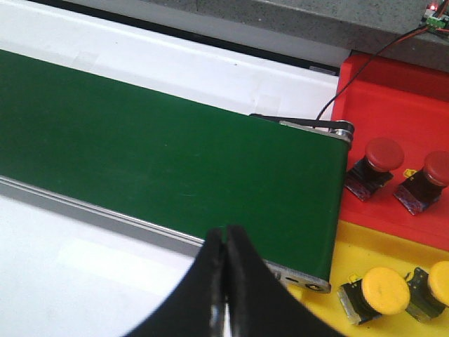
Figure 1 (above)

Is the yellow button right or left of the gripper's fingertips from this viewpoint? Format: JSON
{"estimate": "right"}
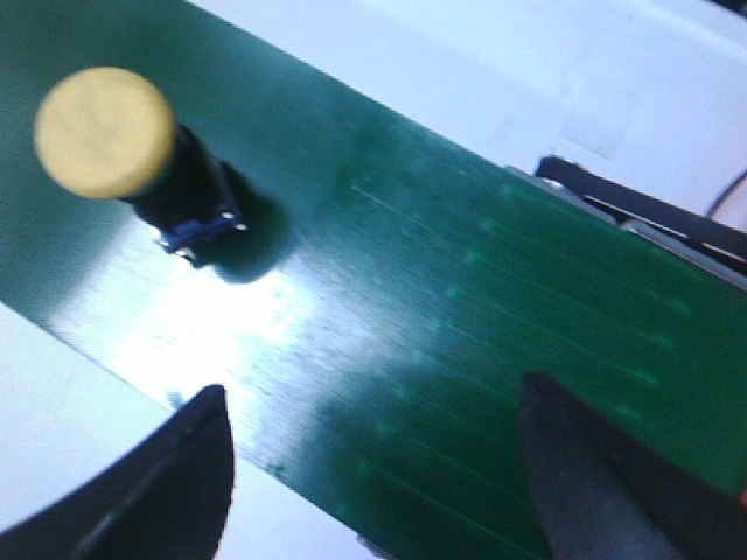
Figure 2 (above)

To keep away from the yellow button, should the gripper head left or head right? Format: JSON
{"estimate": "right"}
